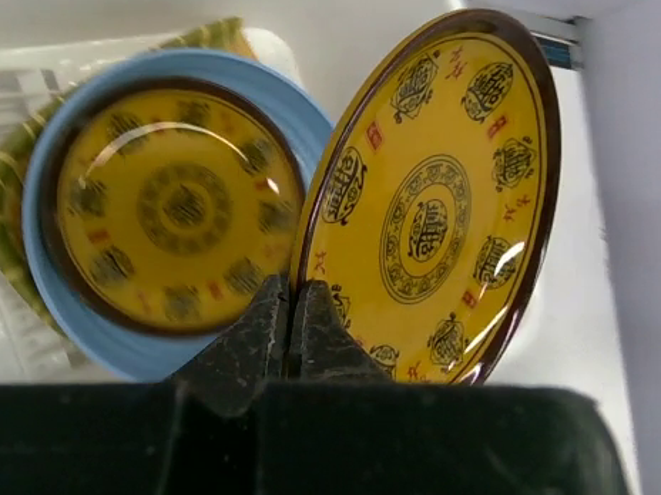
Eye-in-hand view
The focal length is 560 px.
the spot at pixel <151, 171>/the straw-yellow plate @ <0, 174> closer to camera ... The straw-yellow plate @ <0, 174>.
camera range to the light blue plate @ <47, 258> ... 10.9 inches.
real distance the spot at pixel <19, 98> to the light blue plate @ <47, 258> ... 4.2 inches.
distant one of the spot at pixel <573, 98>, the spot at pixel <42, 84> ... The spot at pixel <573, 98>.
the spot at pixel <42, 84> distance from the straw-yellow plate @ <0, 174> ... 3.2 inches.
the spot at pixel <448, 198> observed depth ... 8.1 inches.
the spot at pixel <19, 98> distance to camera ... 12.4 inches.
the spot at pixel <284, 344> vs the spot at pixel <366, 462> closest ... The spot at pixel <366, 462>.
